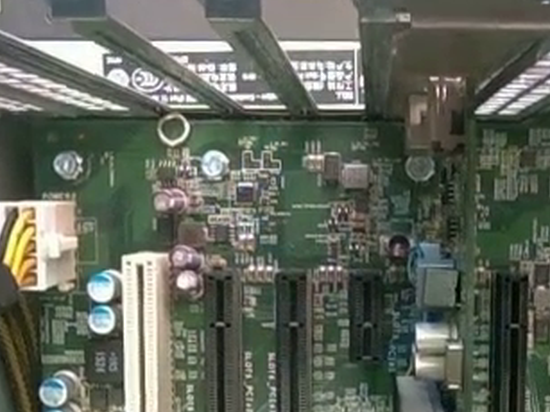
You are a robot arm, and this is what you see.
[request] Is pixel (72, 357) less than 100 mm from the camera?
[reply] No
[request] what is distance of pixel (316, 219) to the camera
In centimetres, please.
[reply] It's about 20.3 cm away.
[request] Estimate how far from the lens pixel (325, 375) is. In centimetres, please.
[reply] About 20.2 cm from the camera.
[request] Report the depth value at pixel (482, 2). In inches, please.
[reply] Approximately 3.6 in.
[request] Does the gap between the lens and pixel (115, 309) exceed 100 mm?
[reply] Yes
